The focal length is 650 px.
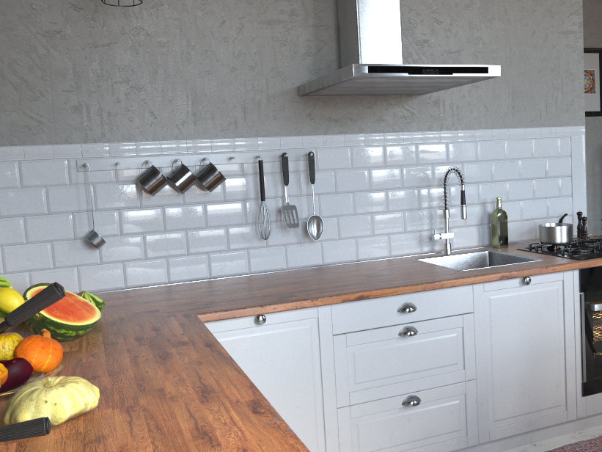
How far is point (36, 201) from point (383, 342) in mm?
1598

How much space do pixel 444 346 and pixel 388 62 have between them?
4.55 feet

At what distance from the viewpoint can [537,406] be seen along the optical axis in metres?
2.96

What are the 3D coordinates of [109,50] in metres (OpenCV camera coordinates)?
(-0.85, -0.79, 2.98)

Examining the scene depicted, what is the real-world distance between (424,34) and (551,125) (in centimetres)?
98

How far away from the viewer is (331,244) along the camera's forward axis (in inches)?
131

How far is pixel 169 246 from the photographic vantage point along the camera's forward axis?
121 inches

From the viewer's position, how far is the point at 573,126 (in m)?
3.76

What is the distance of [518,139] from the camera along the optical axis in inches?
144

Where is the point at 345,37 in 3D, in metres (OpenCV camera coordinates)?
(0.22, -0.93, 3.18)

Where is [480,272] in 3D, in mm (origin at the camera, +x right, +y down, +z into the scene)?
(797, 207, 2834)

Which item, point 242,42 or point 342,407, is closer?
point 342,407

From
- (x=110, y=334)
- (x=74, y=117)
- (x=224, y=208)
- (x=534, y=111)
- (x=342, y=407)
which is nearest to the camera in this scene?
(x=110, y=334)

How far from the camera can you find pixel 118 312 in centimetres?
252

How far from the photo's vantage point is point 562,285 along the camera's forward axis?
2.96 metres

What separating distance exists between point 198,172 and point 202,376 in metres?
1.57

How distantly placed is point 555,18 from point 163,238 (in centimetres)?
257

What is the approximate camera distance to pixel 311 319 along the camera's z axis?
2578 mm

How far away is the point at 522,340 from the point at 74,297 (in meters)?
1.90

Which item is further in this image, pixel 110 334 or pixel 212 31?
pixel 212 31

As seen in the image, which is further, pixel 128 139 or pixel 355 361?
pixel 128 139

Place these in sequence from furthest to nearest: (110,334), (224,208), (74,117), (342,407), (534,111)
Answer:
(534,111) > (224,208) > (74,117) > (342,407) > (110,334)

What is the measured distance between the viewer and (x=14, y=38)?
2.86 metres
